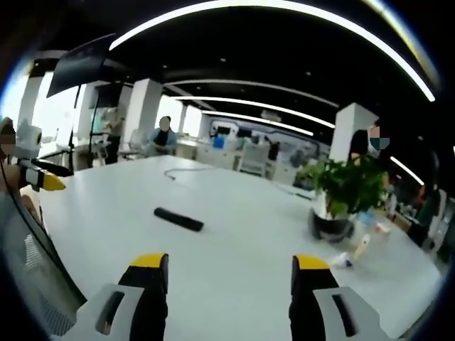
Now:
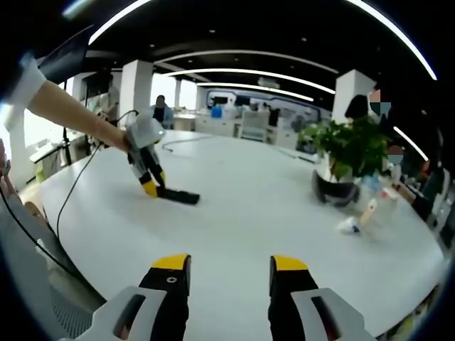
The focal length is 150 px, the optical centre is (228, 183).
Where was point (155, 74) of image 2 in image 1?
[163, 96]
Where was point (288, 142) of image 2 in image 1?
[287, 177]
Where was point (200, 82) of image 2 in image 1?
[205, 110]
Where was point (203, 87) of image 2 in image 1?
[208, 116]
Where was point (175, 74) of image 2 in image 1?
[182, 98]
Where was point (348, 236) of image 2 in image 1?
[340, 270]
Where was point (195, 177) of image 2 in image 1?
[195, 209]
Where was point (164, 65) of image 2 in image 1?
[173, 88]
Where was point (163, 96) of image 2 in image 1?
[169, 118]
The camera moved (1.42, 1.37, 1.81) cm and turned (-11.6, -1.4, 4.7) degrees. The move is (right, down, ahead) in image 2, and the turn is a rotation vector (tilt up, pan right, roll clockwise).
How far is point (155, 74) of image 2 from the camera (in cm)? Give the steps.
In image 1: (163, 96)
Lens distortion: too large to triangulate
Depth by eye: about 326.4 cm
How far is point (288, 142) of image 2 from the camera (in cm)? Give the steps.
In image 1: (287, 177)
Lens distortion: too large to triangulate
Depth by eye: about 242.5 cm
